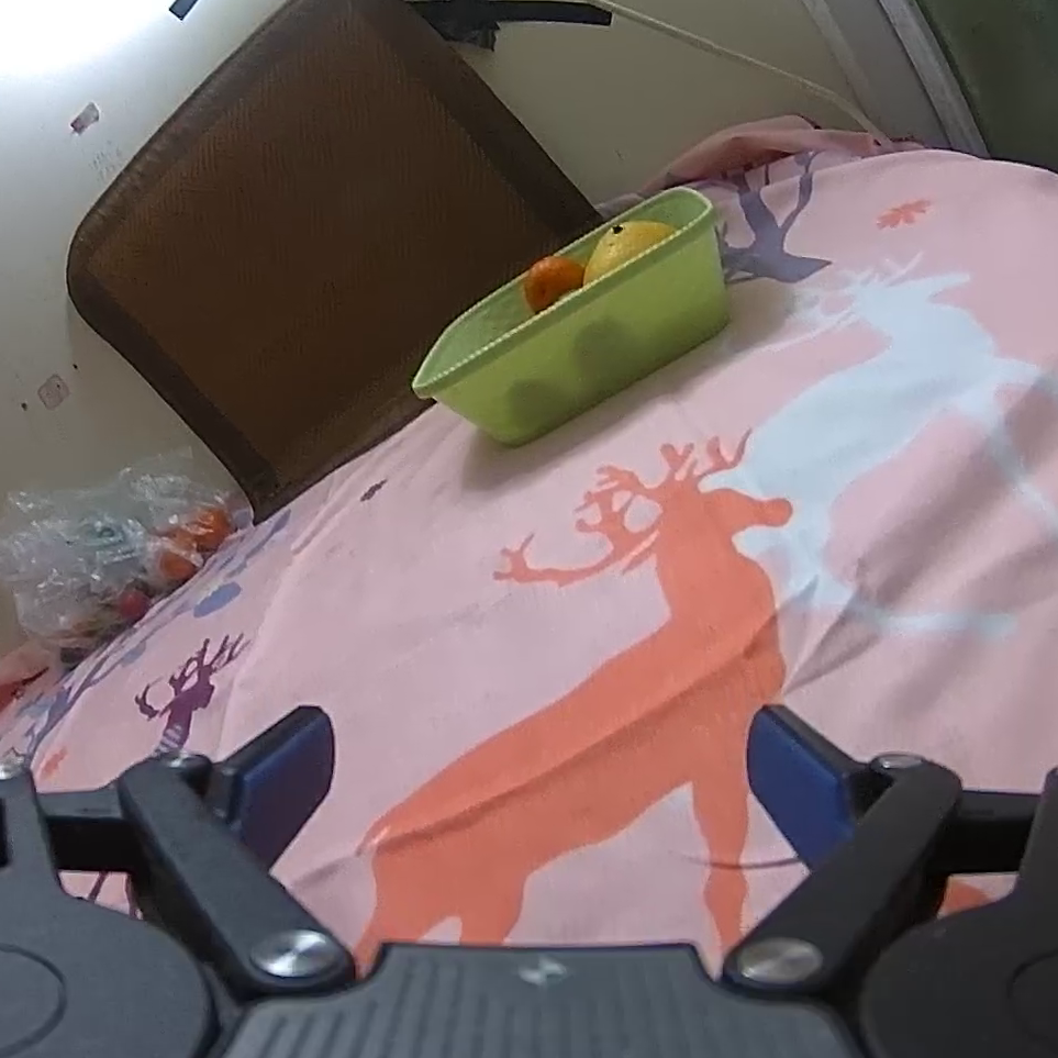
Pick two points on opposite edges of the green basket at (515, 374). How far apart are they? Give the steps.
True span ≈ 14.9 cm
Opposite edges: (448, 406), (717, 244)
Span in the image = √((717 - 448)² + (406 - 244)²) = 314 px
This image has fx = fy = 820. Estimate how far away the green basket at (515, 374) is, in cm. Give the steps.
Distance = focal length × true span / span in the image = 820 × 14.9 / 314 = 38.9 cm
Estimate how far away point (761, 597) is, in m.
0.216
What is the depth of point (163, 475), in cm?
70.9
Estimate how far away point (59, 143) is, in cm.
57.9
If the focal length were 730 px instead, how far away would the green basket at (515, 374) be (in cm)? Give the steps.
Distance = focal length × true span / span in the image = 730 × 14.9 / 314 = 34.6 cm
